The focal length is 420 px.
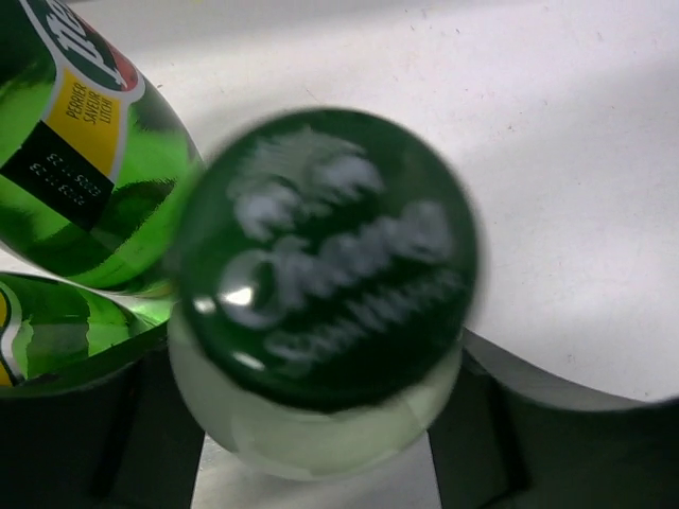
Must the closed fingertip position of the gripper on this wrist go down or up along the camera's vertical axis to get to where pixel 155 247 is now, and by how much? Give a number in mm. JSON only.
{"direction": "up", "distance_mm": 21}

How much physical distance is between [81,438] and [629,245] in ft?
0.85

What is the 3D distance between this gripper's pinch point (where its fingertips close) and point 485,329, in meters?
0.10

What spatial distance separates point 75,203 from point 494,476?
0.11 meters

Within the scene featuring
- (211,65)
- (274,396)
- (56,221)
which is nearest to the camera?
(274,396)

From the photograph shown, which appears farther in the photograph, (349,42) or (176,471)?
(349,42)

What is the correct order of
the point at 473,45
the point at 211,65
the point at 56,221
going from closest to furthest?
the point at 56,221 < the point at 211,65 < the point at 473,45

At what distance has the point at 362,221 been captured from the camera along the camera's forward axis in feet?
0.29

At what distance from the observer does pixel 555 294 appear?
214 millimetres

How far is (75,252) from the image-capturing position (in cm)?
11.6

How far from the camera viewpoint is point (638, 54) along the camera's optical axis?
0.26 metres

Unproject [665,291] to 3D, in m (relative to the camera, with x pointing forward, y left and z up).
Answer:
(0.220, -0.176, -0.018)

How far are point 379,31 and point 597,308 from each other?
0.649ft

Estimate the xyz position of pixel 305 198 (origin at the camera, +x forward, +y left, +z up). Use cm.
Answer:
(8.7, 0.7, 1.2)

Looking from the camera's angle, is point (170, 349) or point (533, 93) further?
point (533, 93)

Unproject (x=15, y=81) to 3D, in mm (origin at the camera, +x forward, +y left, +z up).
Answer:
(78, 62, 34)

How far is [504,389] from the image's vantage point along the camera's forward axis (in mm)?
71

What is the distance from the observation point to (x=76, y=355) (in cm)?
11.4

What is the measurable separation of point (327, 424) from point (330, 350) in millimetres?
17

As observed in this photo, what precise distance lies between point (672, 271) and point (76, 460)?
0.27 metres

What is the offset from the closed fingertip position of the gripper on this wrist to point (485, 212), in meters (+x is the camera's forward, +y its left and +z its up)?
(0.073, -0.085, 0.042)

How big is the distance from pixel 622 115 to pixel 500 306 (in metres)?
0.15

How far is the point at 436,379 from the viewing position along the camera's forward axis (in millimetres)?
88

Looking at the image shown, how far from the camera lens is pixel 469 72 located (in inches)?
9.62

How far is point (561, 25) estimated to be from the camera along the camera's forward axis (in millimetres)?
261

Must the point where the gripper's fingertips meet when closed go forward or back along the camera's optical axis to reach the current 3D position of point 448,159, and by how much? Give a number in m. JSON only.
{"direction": "forward", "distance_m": 0.079}

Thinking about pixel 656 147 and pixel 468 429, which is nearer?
pixel 468 429
